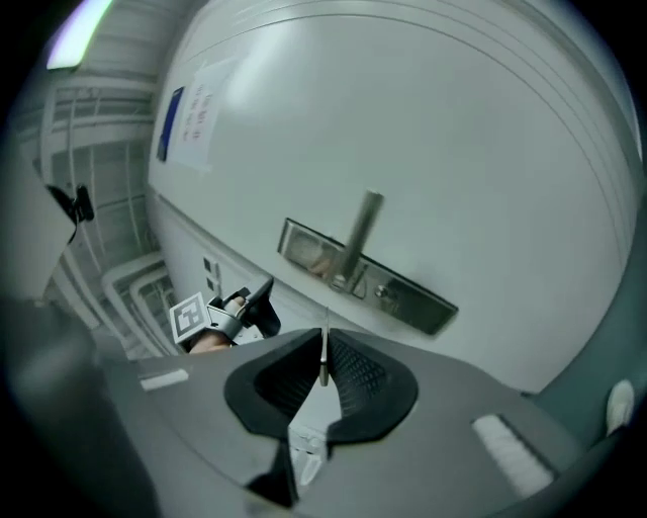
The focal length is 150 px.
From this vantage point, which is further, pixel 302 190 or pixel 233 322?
pixel 302 190

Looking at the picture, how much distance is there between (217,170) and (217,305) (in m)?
0.287

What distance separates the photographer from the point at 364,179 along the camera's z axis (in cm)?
19.4

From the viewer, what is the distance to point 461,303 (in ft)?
0.642

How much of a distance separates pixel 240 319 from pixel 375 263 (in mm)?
225

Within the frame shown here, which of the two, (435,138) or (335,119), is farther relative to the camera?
(335,119)

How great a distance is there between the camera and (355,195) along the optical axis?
206 millimetres

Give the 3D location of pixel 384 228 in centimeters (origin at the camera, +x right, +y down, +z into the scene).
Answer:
(8.2, -4.2, 20.6)

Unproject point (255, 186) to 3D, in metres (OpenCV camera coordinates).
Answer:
(-0.134, -0.132, 0.254)

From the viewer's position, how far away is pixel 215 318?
0.179 metres

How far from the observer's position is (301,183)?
0.224 meters

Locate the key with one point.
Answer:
[325, 363]

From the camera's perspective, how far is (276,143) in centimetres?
21.3

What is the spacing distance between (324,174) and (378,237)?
0.401 ft

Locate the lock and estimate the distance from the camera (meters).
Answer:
[404, 294], 0.222 meters

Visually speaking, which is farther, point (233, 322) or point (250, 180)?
point (250, 180)

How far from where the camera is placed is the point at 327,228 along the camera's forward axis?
0.235m

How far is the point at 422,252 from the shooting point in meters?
0.198

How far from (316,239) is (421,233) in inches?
6.13
